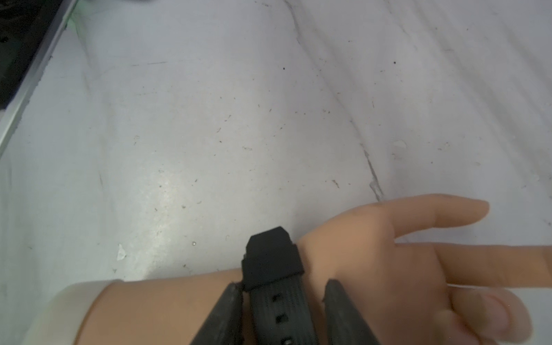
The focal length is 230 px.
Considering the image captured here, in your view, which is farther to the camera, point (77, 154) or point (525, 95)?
point (525, 95)

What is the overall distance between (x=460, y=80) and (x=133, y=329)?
0.899 feet

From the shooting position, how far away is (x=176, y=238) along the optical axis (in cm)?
15.7

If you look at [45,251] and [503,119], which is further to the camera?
[503,119]

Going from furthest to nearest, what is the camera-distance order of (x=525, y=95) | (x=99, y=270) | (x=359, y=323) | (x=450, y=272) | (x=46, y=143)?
(x=525, y=95)
(x=46, y=143)
(x=99, y=270)
(x=450, y=272)
(x=359, y=323)

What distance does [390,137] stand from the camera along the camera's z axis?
18.1cm

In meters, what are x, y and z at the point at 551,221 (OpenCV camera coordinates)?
(0.203, 0.033, 0.167)

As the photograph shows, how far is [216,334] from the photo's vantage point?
70 millimetres

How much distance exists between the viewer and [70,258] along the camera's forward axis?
0.500 ft

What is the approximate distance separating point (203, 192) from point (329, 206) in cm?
8.9

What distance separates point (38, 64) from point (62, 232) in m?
0.134

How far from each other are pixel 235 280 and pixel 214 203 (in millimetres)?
69

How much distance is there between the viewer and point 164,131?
177 millimetres

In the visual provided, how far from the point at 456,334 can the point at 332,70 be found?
0.584 feet

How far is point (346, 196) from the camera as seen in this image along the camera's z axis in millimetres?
168

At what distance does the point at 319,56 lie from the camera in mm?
200

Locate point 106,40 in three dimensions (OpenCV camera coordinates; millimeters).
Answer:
(-145, -105, 198)

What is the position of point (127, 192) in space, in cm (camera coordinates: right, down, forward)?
(-10.3, 1.3, 16.4)

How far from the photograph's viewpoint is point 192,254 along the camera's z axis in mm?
155

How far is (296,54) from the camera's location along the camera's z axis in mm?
200

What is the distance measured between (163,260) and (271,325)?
0.325 feet

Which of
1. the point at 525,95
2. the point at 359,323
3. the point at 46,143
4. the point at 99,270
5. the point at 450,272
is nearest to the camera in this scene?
the point at 359,323

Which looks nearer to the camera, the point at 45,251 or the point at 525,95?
the point at 45,251
